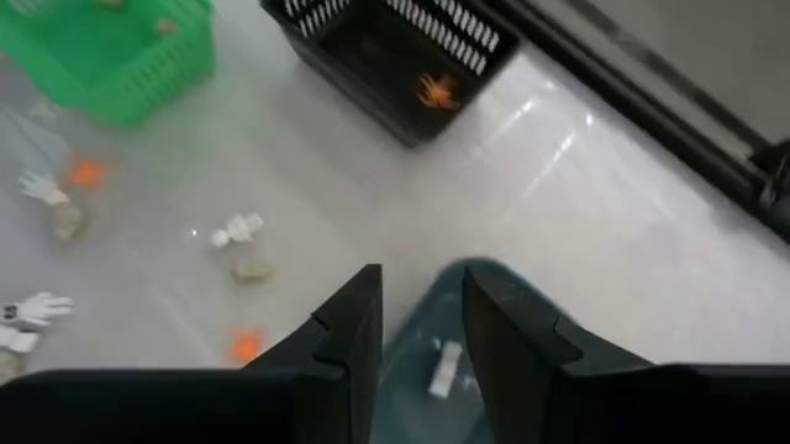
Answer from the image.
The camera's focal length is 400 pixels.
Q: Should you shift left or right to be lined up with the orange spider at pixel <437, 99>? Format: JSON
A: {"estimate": "right"}
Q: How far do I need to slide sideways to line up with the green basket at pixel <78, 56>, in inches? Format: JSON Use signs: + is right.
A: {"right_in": -9.9}
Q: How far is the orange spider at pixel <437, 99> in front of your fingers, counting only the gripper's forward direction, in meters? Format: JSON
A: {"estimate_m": 0.234}
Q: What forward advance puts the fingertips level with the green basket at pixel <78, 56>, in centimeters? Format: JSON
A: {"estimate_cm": 23.4}
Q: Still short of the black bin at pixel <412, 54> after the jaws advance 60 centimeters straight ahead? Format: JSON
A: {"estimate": false}
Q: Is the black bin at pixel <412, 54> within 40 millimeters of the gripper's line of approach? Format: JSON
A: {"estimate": false}
